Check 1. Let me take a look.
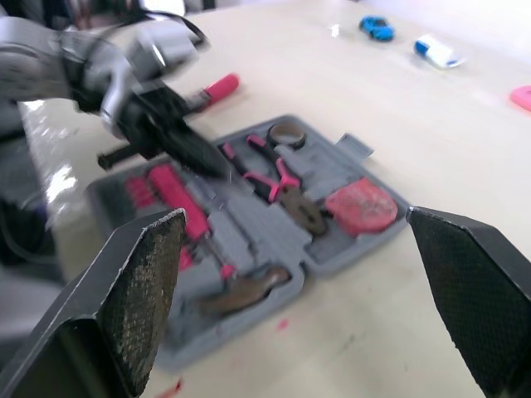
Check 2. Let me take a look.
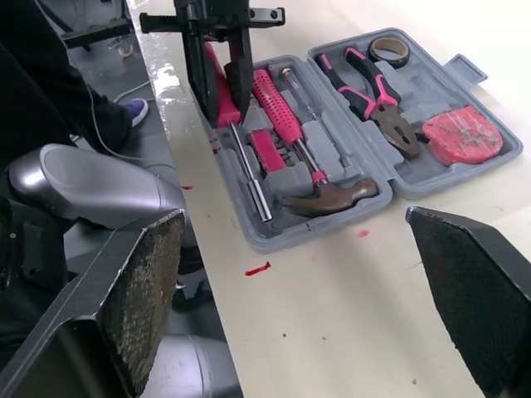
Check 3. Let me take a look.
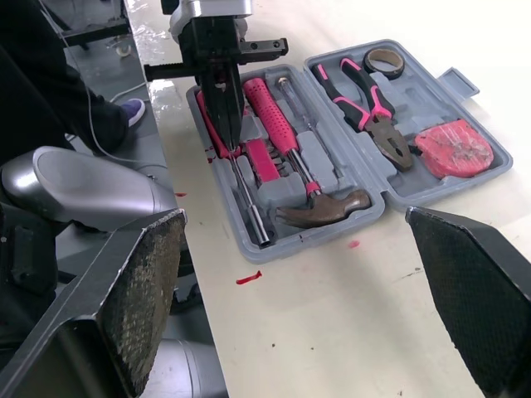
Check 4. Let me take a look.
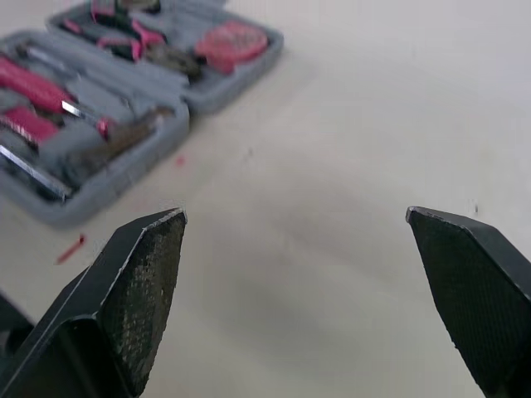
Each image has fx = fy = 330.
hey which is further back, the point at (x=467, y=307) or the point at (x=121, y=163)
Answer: the point at (x=121, y=163)
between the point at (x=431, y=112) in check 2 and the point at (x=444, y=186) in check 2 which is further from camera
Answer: the point at (x=431, y=112) in check 2
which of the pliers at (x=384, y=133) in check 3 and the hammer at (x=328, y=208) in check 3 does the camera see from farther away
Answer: the pliers
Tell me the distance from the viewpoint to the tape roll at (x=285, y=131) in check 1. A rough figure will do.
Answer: 39 cm
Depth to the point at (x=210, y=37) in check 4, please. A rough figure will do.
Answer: 29 cm
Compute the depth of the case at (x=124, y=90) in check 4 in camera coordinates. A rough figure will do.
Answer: 25 cm
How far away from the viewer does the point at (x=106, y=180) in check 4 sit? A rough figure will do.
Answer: 19 cm
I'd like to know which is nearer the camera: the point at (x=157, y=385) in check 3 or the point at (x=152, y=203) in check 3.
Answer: the point at (x=157, y=385) in check 3
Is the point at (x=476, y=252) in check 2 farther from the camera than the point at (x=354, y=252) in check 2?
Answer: nope
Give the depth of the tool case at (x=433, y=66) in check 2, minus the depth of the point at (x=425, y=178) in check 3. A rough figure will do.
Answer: 6 cm
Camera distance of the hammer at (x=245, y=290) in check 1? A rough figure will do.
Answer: 24 cm
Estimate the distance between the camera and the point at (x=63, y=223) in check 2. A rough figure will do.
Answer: 38 cm
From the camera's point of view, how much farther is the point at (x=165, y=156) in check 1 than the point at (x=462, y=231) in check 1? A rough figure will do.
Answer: 27 cm
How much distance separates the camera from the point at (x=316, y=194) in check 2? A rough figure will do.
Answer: 26 cm
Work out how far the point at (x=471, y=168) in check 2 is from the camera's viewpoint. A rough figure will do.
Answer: 27 cm
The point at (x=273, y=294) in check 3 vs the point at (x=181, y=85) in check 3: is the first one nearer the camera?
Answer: yep
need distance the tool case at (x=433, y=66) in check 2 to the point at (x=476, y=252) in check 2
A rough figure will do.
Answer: 33 cm
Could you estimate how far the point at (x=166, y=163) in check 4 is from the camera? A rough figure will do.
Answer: 22 cm
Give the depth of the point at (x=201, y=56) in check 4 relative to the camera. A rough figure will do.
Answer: 28 cm
